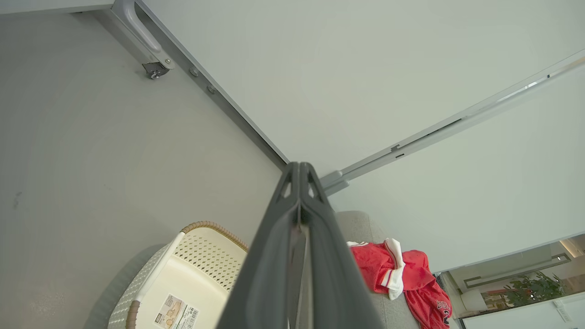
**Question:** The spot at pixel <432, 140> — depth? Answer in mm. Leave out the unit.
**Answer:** 844

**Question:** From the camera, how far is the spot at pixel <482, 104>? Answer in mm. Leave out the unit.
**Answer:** 750

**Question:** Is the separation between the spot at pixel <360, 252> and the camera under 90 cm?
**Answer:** Yes.

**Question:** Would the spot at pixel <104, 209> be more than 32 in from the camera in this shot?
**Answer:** No.

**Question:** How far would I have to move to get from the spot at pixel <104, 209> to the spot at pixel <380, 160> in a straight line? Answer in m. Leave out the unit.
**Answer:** 0.885

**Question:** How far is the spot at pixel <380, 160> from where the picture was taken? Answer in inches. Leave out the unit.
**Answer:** 36.2

